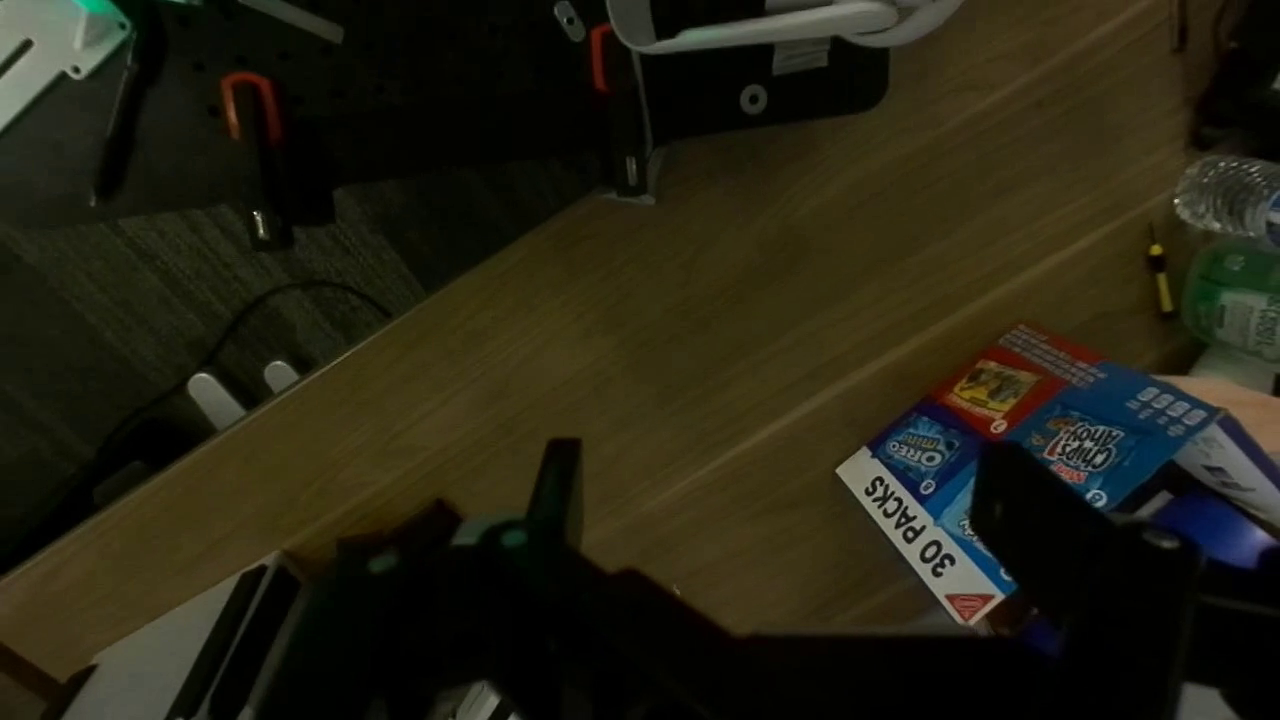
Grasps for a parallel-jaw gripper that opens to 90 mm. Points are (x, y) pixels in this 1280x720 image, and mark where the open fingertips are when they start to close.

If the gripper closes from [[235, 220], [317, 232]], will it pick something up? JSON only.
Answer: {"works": true}

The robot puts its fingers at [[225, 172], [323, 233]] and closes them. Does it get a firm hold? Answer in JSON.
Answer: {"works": true}

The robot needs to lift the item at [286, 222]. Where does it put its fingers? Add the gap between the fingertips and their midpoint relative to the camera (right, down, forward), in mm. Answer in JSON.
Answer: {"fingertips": [[219, 138], [309, 165]], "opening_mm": 55, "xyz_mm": [-245, -137, 475]}

